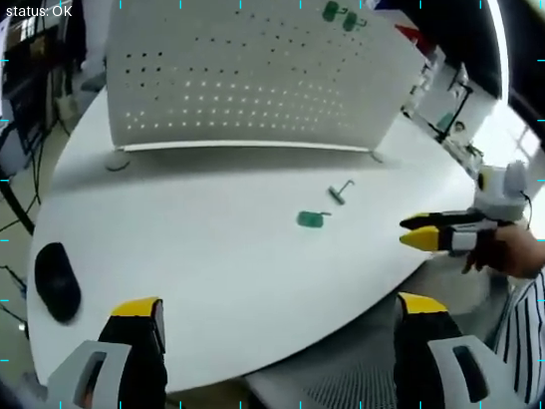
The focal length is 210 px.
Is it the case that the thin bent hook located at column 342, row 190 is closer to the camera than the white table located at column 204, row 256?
No
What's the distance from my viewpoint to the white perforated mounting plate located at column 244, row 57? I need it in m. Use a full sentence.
From the lens, the white perforated mounting plate located at column 244, row 57 is about 0.281 metres away.
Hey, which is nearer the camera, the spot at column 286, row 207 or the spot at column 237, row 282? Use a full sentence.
When the spot at column 286, row 207 and the spot at column 237, row 282 are compared by distance to the camera, the closer is the spot at column 237, row 282.
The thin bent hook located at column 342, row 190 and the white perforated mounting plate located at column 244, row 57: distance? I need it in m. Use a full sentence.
The distance of the thin bent hook located at column 342, row 190 from the white perforated mounting plate located at column 244, row 57 is about 0.299 metres.
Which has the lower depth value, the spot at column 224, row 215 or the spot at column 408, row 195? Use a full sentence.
Of the spot at column 224, row 215 and the spot at column 408, row 195, nearest the camera position is the spot at column 224, row 215.
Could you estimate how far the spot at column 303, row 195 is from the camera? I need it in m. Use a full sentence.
Relative to the camera, the spot at column 303, row 195 sits at a depth of 0.378 metres.
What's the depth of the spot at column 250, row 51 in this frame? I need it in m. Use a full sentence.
From where the picture was taken, the spot at column 250, row 51 is about 0.276 metres away.
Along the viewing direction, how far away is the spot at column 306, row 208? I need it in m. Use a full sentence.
The camera depth at the spot at column 306, row 208 is 0.357 metres.
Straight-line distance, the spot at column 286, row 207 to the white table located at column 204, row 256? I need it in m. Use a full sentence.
The distance separating the spot at column 286, row 207 and the white table located at column 204, row 256 is roughly 0.156 metres.
